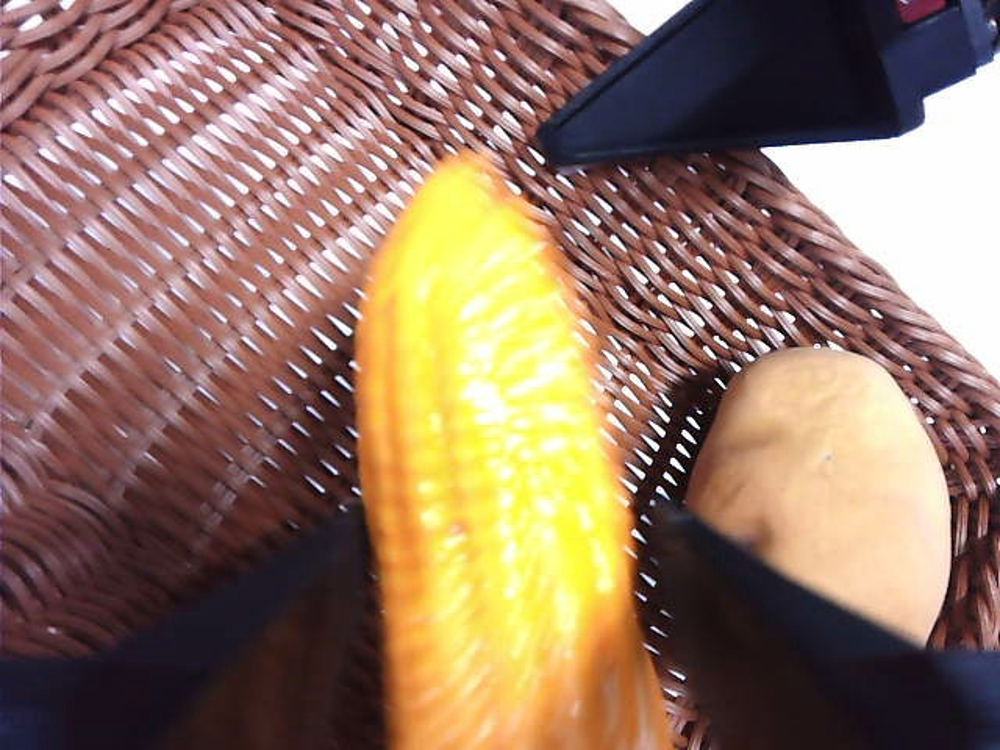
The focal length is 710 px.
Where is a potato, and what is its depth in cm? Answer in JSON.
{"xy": [817, 469], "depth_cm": 16.6}
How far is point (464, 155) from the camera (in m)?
0.204
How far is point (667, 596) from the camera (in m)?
0.118
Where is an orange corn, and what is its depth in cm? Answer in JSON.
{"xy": [497, 511], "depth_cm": 11.0}
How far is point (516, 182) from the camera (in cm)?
20.6
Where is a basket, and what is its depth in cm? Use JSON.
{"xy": [213, 157], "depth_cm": 18.8}
